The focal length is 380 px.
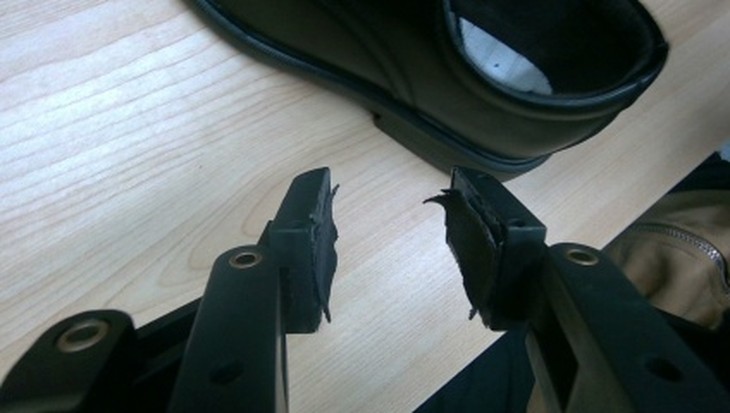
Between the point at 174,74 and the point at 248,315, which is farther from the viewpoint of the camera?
the point at 174,74

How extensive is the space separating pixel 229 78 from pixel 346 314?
0.451 ft

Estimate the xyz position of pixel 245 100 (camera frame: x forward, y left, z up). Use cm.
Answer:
(19.4, 6.2, 5.5)

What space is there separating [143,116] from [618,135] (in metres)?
0.295

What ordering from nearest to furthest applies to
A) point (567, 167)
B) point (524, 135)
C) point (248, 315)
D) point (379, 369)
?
point (248, 315)
point (524, 135)
point (379, 369)
point (567, 167)

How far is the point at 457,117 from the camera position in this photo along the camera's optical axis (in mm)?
164

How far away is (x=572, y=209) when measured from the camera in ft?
0.797

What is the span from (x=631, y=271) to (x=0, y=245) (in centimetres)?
38.0

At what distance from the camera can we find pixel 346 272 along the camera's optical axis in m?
0.200

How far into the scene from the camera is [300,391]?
188 mm

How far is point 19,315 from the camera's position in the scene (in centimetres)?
16.1

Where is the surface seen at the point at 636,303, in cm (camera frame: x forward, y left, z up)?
(6.2, -4.5, -1.6)

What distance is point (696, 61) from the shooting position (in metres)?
0.286

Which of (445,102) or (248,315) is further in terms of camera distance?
(445,102)

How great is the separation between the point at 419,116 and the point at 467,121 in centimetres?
2.7

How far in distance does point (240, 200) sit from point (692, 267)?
1.020 feet

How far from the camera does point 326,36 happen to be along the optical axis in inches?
6.44

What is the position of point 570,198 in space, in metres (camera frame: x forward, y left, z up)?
(0.243, -0.134, 0.005)

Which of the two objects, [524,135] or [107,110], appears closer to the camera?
[524,135]

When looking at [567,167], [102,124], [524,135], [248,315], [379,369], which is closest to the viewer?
[248,315]

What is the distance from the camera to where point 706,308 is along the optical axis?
26.3cm

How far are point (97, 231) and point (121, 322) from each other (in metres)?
0.138

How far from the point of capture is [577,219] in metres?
0.243
